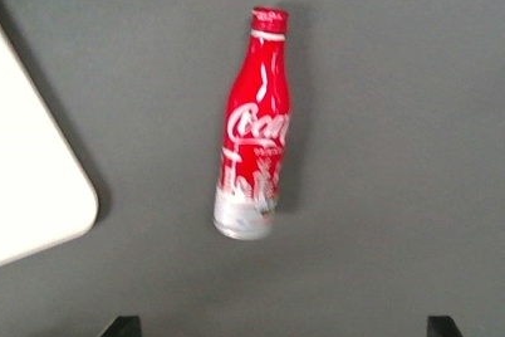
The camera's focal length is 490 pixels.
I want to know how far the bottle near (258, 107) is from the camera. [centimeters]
36.6 centimeters

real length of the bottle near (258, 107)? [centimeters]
18.7 centimeters

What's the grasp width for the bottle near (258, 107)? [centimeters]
4.9 centimeters

